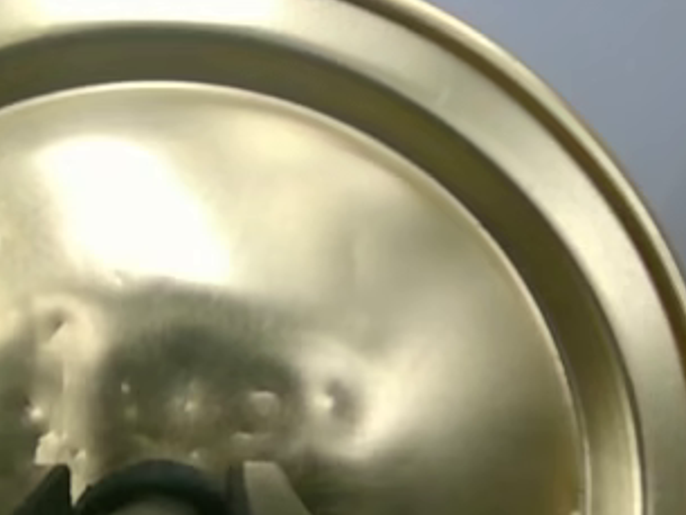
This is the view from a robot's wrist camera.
Can you tell me which is farther away, point <660, 57> or point <509, 390>? point <660, 57>
So which is further, point <653, 59> or point <338, 232>? point <653, 59>
how far away is point <338, 210> from point <61, 183>
Give it in m. 0.048
